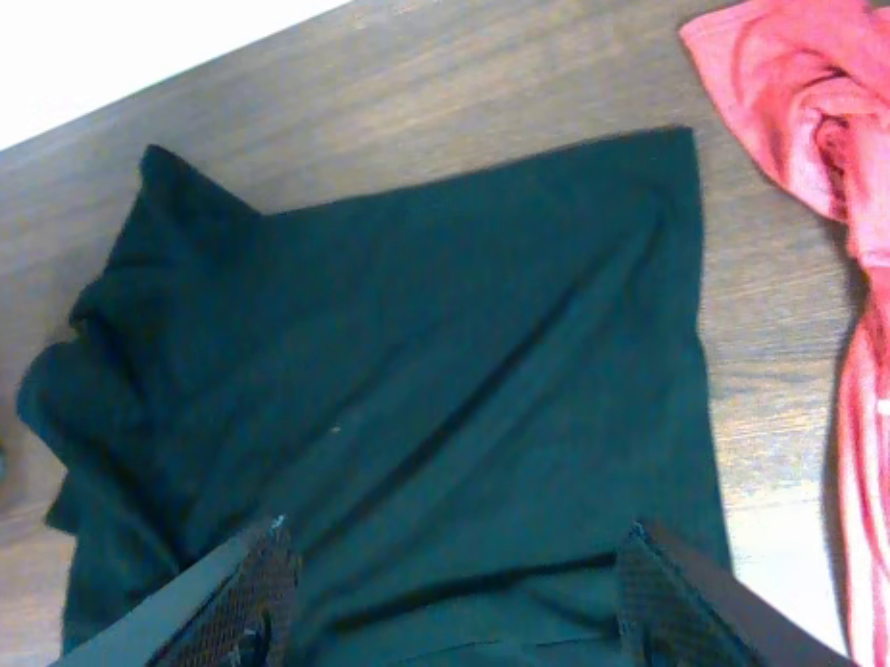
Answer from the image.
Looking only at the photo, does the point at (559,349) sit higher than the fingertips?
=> yes
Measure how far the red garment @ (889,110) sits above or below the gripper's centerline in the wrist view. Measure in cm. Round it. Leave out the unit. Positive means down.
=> -3
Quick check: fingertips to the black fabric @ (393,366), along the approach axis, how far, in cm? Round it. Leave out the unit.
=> 36
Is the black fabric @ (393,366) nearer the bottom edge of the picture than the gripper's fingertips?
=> no
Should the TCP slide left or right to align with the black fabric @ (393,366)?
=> left
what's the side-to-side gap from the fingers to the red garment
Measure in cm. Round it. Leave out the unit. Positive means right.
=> 26
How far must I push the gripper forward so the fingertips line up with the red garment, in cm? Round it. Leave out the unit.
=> 32
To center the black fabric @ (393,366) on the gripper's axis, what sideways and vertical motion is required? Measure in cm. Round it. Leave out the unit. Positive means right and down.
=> (-5, 17)
